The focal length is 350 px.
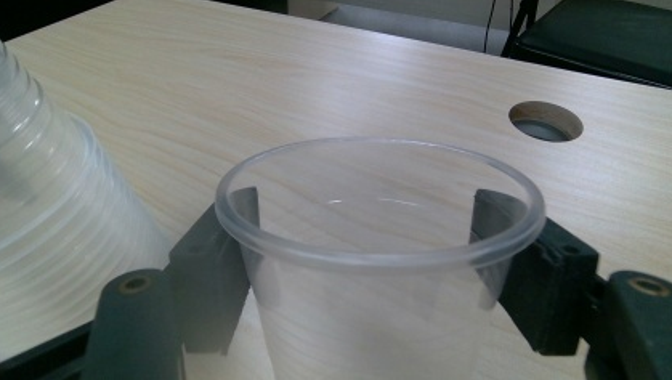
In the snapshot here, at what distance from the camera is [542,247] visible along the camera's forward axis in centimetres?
7.4

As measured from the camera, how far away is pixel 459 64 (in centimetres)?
31.4

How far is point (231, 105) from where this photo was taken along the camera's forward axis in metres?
0.285

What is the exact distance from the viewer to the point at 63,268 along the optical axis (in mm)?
100

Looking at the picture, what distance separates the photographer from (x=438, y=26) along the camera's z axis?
1.392 meters

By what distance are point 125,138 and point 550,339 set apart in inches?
11.22

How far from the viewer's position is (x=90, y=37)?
391 millimetres

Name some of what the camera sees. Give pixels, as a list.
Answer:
- single clear cup (380, 263)

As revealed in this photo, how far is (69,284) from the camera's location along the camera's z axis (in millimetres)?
103

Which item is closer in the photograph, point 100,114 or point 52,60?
point 100,114

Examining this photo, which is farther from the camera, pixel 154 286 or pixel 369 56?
pixel 369 56

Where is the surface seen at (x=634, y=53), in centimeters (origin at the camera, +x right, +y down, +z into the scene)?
(62.8, -28.7, 73.4)

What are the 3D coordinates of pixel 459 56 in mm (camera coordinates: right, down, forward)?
(115, -124, 323)

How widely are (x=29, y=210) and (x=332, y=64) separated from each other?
10.81 inches

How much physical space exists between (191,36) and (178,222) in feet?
0.886

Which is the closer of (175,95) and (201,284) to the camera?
(201,284)

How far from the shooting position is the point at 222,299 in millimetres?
73

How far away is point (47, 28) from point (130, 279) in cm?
50.9
